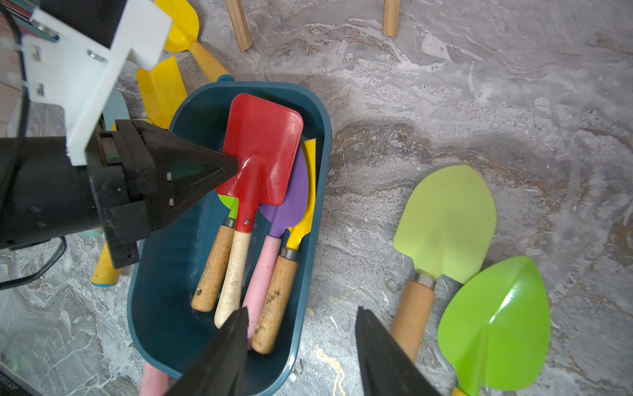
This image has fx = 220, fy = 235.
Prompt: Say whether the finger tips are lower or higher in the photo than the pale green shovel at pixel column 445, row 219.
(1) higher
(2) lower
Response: 2

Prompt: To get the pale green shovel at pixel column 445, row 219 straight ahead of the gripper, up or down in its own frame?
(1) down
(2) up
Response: 1

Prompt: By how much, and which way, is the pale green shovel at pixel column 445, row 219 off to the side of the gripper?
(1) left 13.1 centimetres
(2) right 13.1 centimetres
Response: 2

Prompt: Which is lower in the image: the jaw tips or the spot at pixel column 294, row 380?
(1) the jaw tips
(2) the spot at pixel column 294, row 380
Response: 2

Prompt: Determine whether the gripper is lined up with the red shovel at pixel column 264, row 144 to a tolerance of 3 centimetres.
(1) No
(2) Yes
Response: 1

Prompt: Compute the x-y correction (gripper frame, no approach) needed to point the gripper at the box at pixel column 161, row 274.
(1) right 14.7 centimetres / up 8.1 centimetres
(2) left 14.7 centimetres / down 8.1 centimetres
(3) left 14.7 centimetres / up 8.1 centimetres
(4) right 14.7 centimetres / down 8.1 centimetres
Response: 2

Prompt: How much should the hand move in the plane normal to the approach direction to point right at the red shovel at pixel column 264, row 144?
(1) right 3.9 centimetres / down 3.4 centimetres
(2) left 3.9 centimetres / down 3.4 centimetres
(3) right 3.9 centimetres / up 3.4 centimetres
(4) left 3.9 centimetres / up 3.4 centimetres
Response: 4

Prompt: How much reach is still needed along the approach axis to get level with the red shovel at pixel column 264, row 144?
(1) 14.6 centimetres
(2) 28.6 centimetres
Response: 1

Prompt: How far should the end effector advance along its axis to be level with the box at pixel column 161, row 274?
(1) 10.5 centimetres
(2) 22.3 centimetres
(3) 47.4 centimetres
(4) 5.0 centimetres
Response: 1

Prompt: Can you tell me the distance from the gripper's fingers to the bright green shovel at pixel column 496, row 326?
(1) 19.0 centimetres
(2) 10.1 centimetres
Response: 1

